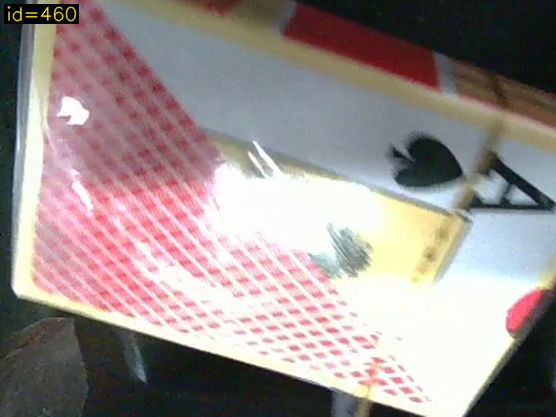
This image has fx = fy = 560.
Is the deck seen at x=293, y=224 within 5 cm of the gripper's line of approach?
yes
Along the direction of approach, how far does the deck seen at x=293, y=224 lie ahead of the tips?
That'd be 0.8 cm.
